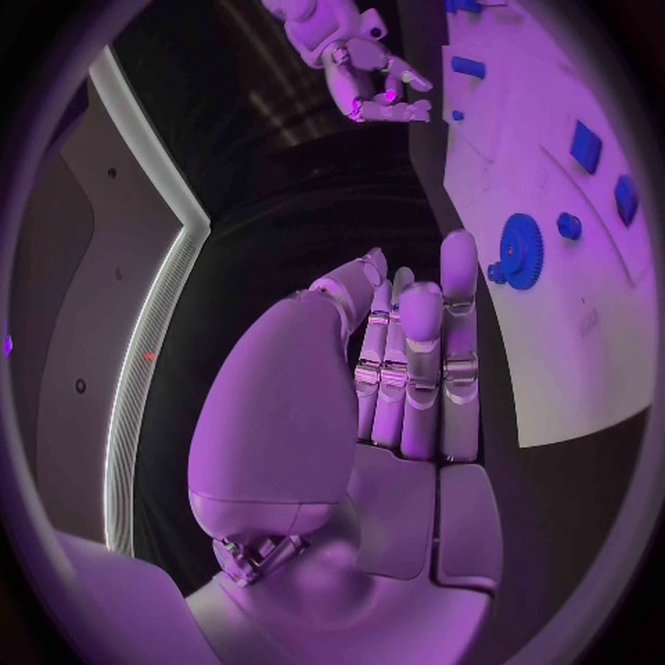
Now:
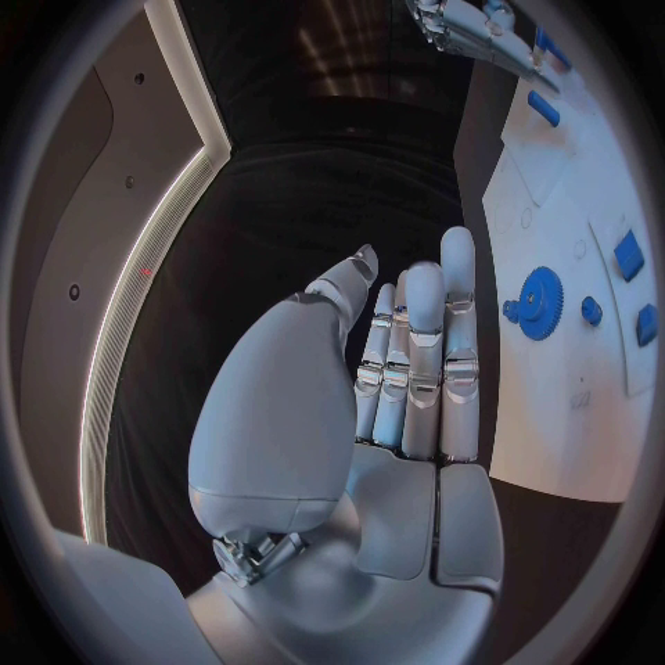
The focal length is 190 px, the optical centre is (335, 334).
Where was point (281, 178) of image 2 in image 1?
[261, 236]
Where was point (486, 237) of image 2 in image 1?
[456, 217]
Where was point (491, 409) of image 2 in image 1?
[502, 377]
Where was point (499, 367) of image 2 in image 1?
[499, 333]
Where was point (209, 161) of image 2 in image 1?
[192, 239]
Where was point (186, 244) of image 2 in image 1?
[182, 322]
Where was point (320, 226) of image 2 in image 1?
[305, 270]
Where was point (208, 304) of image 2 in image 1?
[212, 373]
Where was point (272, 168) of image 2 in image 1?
[250, 229]
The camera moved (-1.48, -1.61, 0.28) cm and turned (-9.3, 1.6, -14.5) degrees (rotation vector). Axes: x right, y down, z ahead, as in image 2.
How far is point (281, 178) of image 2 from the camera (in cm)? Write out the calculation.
Match in image 1: (261, 236)
Lens distortion: too large to triangulate
Estimated depth ≈ 97.3 cm
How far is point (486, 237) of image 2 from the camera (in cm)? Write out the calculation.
Match in image 1: (456, 217)
Lens distortion: too large to triangulate
Estimated depth ≈ 25.1 cm
